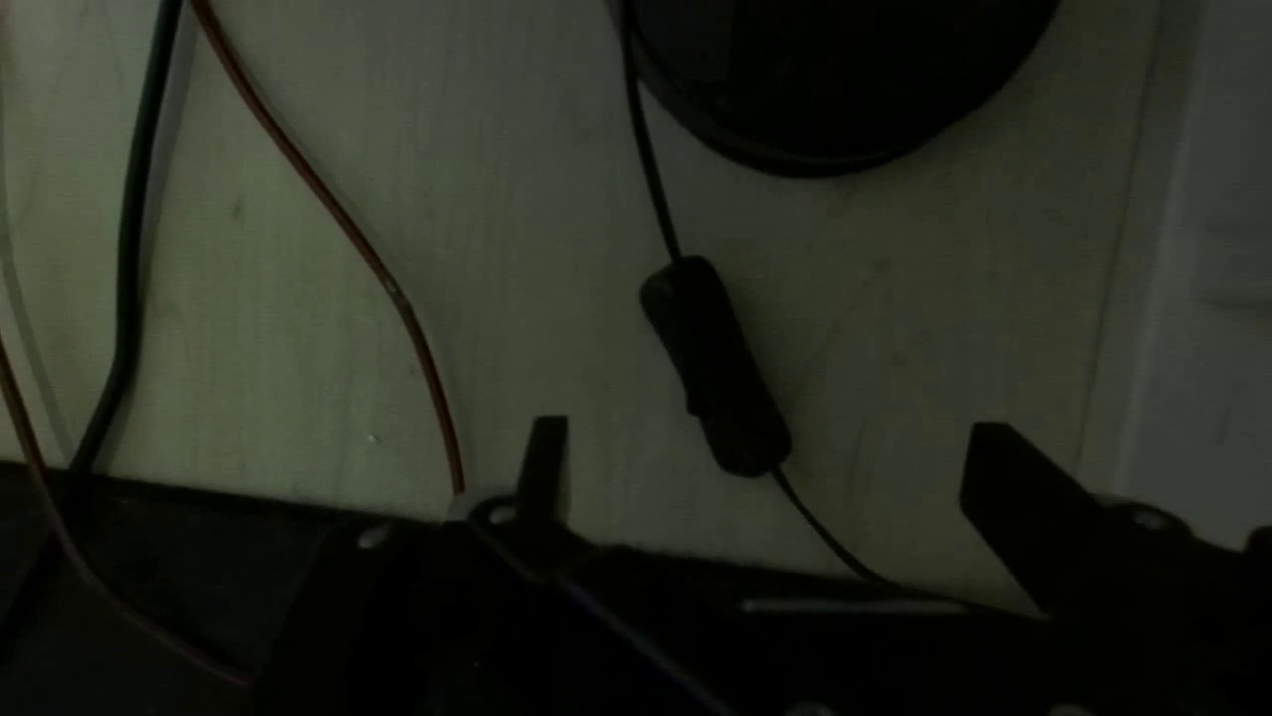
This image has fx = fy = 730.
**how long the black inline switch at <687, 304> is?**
roughly 5.8 centimeters

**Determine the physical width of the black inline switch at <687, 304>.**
roughly 1.8 centimeters

